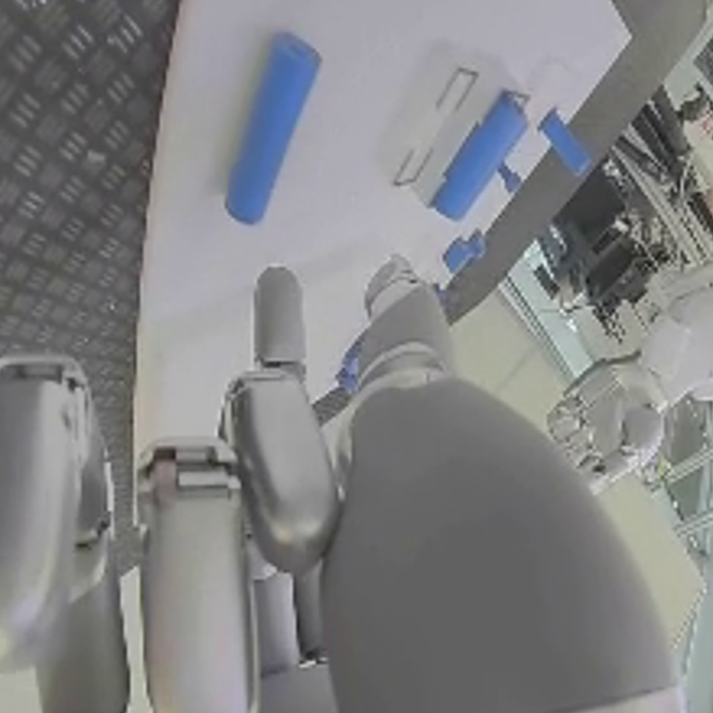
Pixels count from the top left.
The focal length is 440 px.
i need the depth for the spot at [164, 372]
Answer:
The depth is 20.3 centimeters.
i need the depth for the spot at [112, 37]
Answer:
The depth is 8.8 centimeters.
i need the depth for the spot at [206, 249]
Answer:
The depth is 16.5 centimeters.
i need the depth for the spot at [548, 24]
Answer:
The depth is 21.1 centimeters.
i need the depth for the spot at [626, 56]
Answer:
The depth is 35.0 centimeters.
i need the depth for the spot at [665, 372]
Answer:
The depth is 39.7 centimeters.
